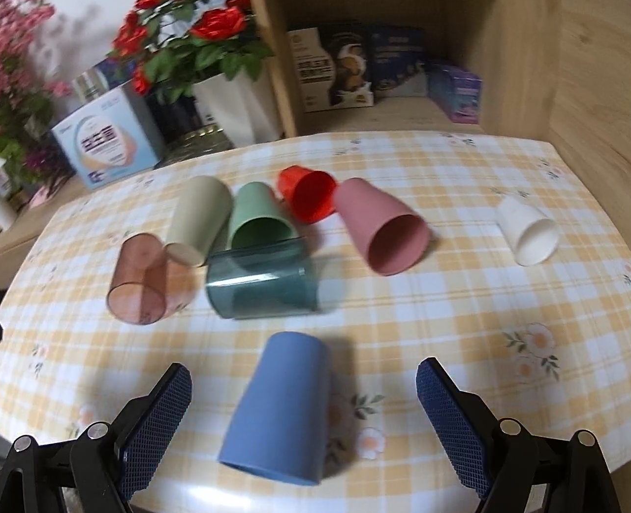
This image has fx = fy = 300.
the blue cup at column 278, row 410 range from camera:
17.1 cm
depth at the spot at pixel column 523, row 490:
4.1 cm
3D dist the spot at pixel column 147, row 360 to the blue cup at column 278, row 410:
19.2 cm
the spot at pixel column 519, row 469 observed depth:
4.7 cm
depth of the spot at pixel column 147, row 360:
27.9 cm
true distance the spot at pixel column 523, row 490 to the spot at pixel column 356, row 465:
18.7 cm
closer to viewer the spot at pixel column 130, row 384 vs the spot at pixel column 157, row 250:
The spot at pixel column 130, row 384
